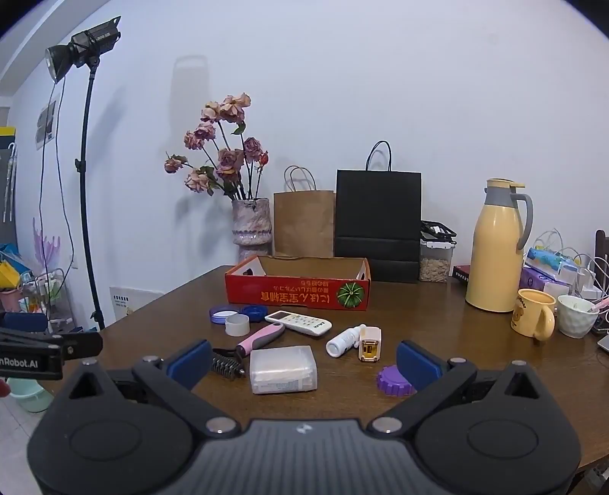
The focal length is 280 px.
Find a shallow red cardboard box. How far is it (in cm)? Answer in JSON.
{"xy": [271, 281], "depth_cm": 61.0}
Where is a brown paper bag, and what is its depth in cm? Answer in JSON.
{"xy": [303, 229], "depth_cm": 88.0}
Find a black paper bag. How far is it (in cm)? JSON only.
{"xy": [377, 217], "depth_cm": 78.0}
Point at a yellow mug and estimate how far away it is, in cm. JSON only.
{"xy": [533, 310], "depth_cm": 41.3}
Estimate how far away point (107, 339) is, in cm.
44.4
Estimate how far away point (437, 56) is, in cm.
67.4
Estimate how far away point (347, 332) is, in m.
0.446
